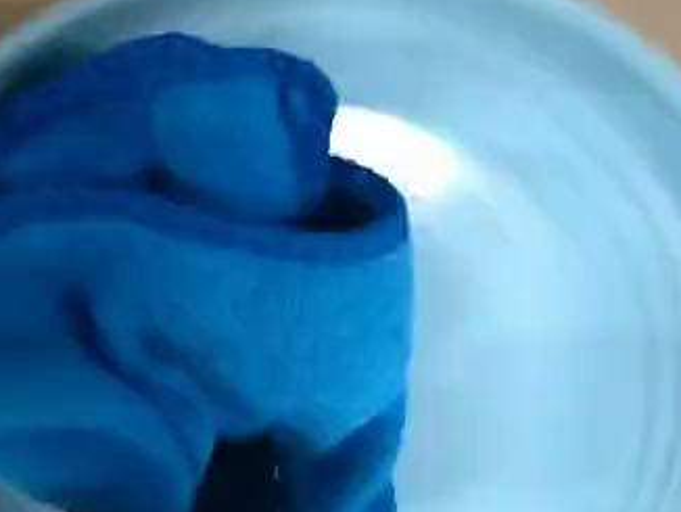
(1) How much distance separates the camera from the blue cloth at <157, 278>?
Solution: approximately 133 millimeters
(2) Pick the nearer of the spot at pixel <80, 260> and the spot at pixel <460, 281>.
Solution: the spot at pixel <80, 260>
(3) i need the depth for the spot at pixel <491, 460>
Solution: approximately 184 millimeters
